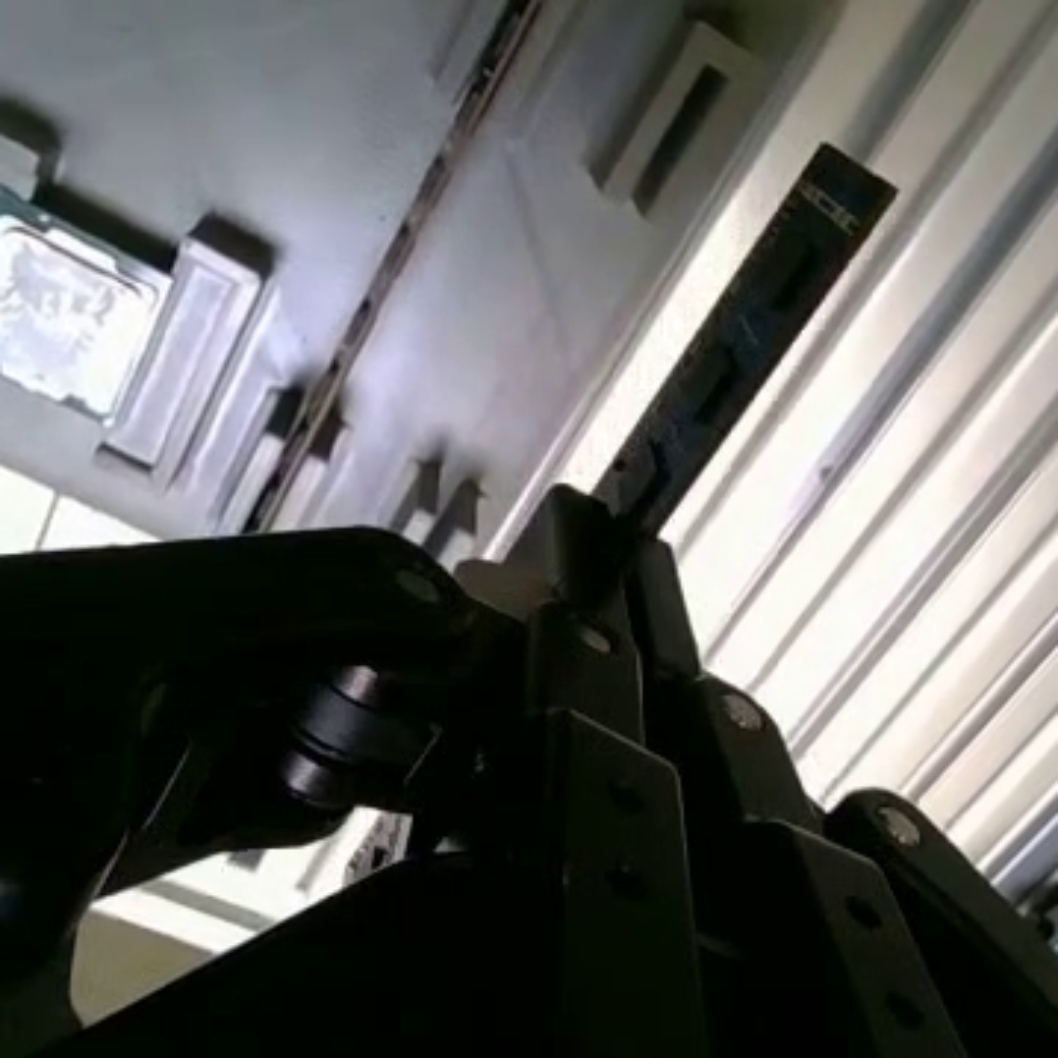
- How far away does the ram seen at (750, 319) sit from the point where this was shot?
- Roughly 13.4 cm from the viewpoint.
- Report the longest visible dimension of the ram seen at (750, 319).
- I'd say 5.0 cm.
